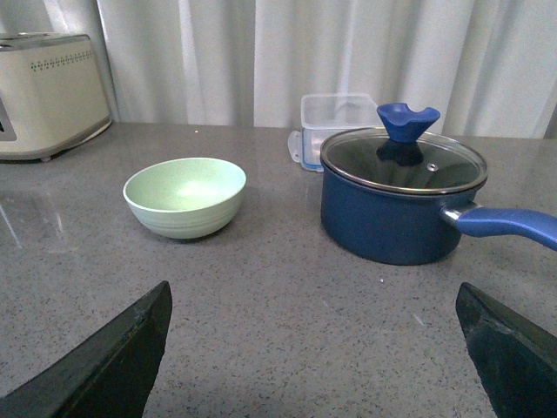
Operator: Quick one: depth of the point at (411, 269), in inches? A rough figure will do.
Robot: 14 inches.
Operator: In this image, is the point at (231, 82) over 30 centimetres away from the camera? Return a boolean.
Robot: True
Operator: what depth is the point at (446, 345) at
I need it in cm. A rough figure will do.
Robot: 27 centimetres.
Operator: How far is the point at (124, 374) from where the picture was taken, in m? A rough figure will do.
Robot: 0.07 metres.
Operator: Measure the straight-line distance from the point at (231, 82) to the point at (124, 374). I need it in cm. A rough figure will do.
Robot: 71 centimetres.
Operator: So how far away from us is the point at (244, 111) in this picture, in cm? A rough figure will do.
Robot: 76 centimetres.
